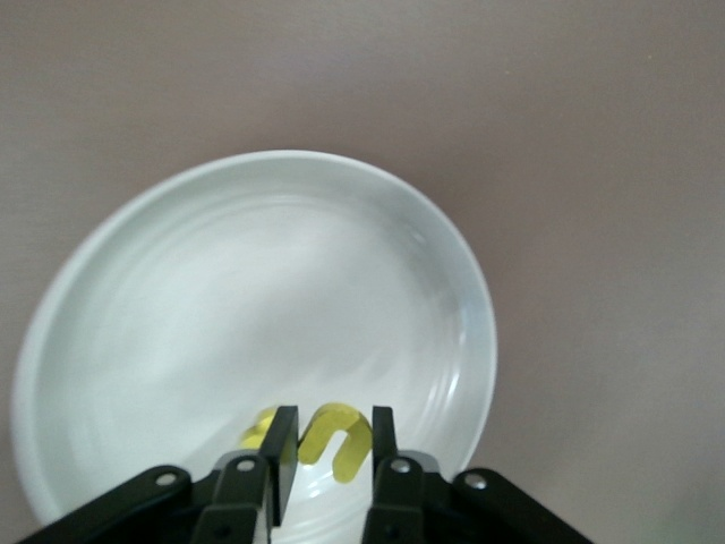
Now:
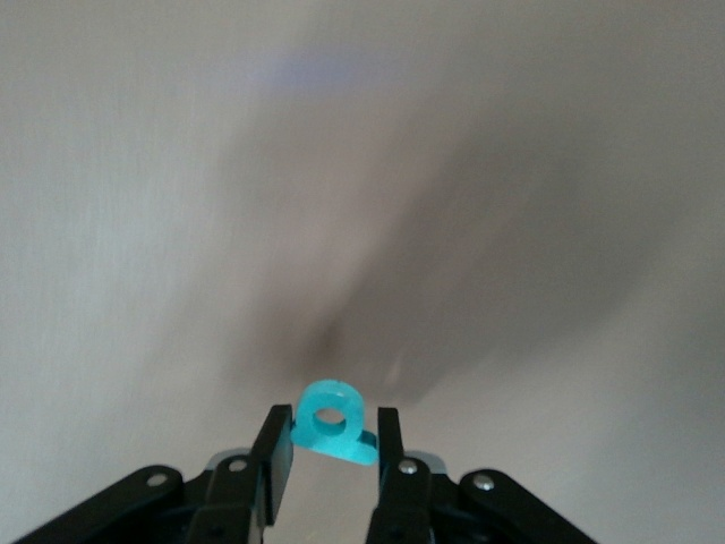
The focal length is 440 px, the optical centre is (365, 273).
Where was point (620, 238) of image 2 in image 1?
out of view
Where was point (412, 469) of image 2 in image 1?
on the gripper
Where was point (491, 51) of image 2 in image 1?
out of view
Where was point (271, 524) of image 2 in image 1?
on the gripper
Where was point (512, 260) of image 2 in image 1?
out of view
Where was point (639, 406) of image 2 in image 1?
out of view
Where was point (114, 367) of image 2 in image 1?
out of view
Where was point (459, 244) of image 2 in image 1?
out of view
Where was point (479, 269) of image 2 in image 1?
out of view
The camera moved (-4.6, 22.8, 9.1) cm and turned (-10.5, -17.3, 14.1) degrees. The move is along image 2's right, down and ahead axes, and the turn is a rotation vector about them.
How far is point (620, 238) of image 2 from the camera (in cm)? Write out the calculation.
Match in image 1: out of view, so can't triangulate
Depth by eye ~ 17.8 cm
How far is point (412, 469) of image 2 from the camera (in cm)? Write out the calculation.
Match in image 1: it moves with the camera, so can't triangulate
Depth by eye ~ 11.5 cm
